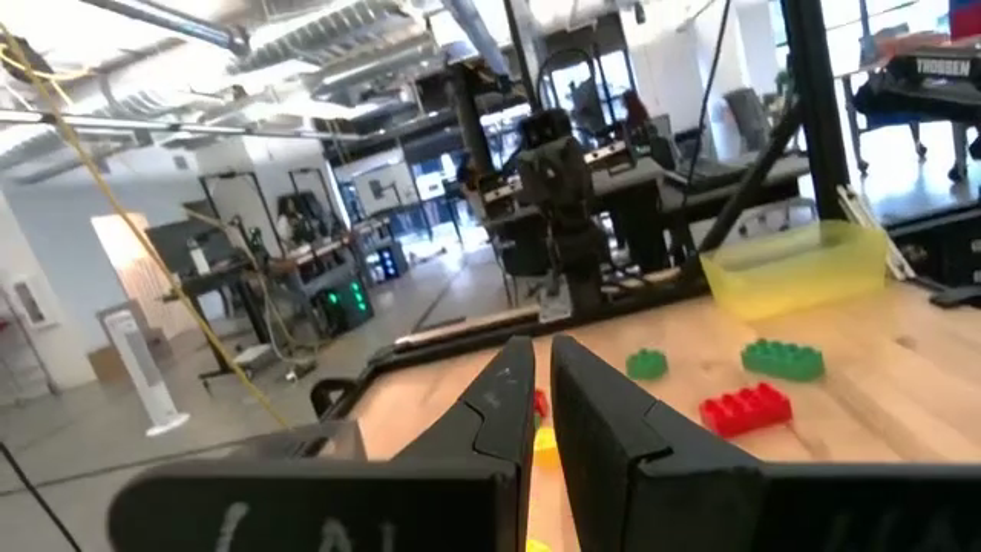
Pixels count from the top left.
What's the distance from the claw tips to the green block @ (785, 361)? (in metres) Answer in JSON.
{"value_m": 0.436}
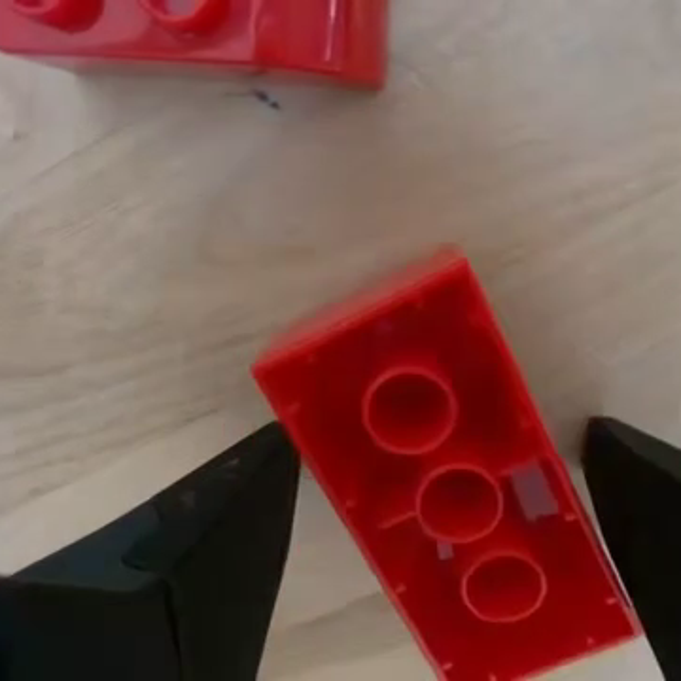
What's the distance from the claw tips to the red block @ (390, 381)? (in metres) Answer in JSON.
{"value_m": 0.024}
